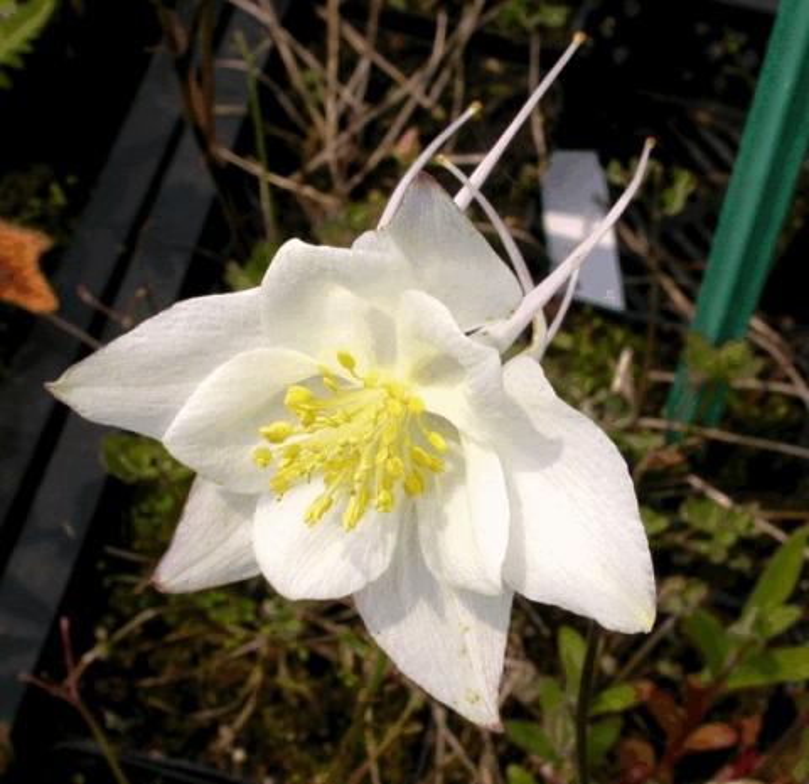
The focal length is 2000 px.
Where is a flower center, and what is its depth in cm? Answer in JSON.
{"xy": [353, 444], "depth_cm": 22.5}
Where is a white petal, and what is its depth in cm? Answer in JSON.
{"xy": [573, 513], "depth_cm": 21.0}
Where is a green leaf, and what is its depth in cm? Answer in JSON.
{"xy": [139, 459], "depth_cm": 31.3}
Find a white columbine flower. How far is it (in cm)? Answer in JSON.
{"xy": [385, 445], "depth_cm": 22.2}
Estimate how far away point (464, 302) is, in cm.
21.1
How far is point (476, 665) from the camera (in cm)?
22.3
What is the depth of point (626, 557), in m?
0.206
